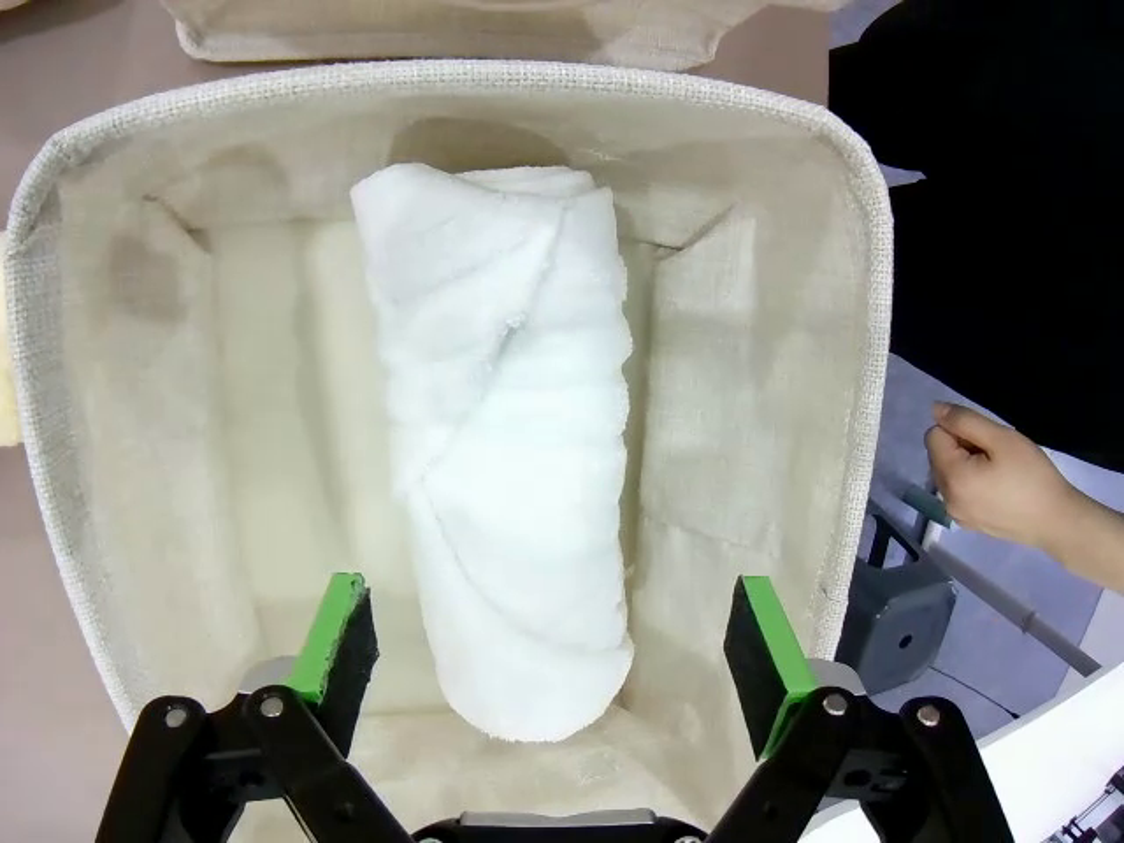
Q1. Would a ruler show the white towel as wider than 10 cm?
A1. No.

Q2. I want to know how far the white towel is from the camera. Give it in centimetres.
A2. 18.8

